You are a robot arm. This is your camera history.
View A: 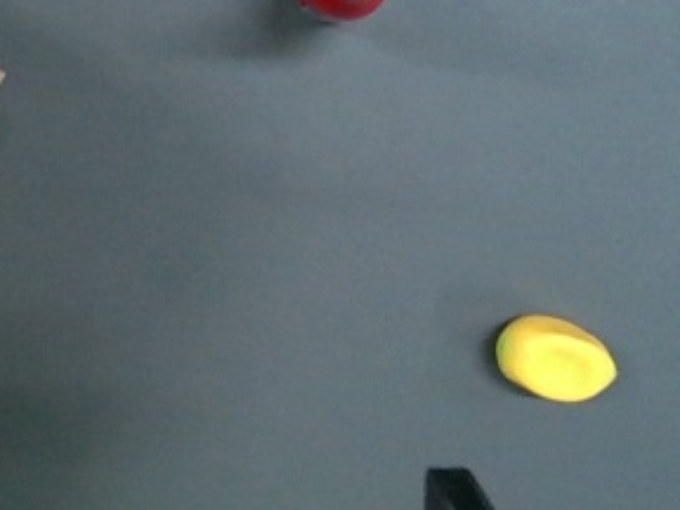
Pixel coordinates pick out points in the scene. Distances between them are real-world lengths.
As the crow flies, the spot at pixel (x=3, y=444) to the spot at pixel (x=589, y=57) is 51.8cm.
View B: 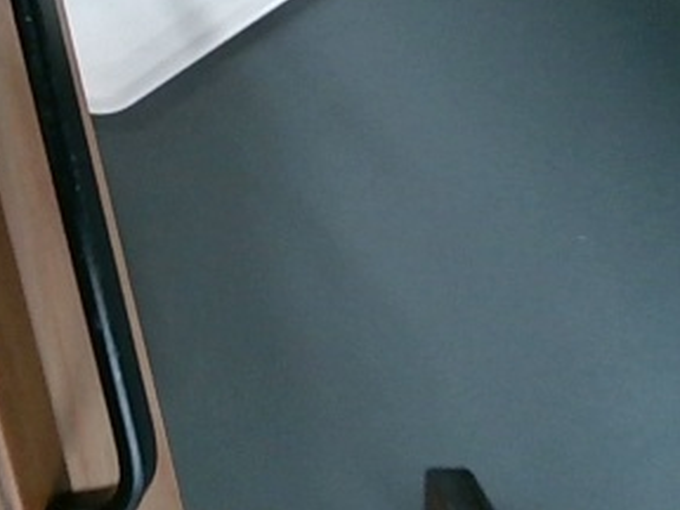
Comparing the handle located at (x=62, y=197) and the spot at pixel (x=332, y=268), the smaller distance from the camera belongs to the handle located at (x=62, y=197).
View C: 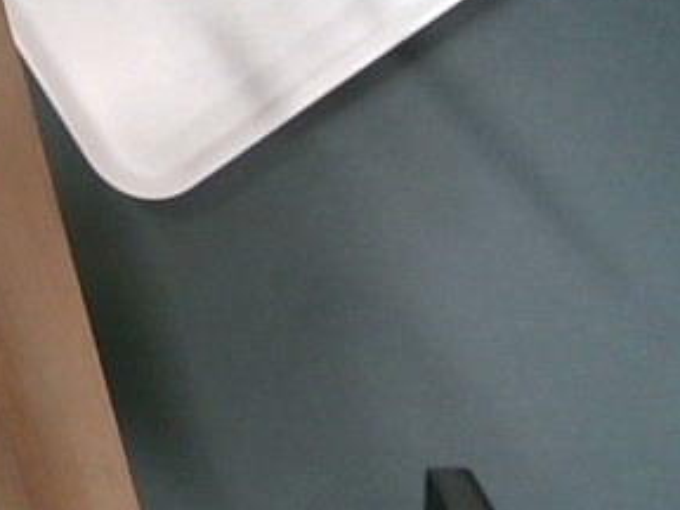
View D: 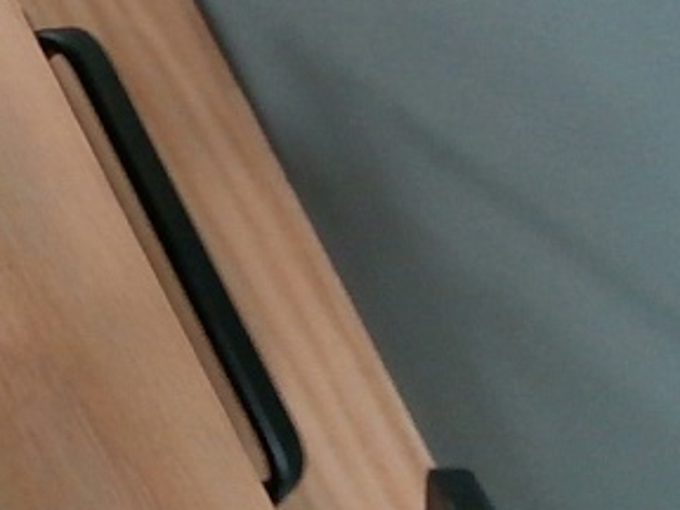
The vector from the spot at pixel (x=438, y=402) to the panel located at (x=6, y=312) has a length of 24.6cm.
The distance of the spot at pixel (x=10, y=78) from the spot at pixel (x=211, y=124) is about 15.9cm.
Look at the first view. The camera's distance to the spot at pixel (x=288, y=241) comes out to 67.1cm.
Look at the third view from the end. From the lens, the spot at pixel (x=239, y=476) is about 51.7cm away.
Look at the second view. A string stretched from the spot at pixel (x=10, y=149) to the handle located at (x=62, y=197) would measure 4.3cm.
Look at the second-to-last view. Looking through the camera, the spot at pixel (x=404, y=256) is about 36.6cm away.
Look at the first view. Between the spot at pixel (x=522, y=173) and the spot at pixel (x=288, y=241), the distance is 17.6cm.
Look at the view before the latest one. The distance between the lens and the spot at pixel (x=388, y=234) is 36.5cm.
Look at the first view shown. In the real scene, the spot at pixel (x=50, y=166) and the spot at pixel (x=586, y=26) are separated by 39.5cm, point to point.
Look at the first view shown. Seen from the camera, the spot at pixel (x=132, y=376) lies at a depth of 67.9cm.
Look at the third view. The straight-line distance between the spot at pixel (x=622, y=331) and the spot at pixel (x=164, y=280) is 18.4cm.
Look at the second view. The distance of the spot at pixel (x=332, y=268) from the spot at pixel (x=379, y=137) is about 7.2cm.
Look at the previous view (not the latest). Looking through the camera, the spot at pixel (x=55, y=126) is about 39.1cm away.
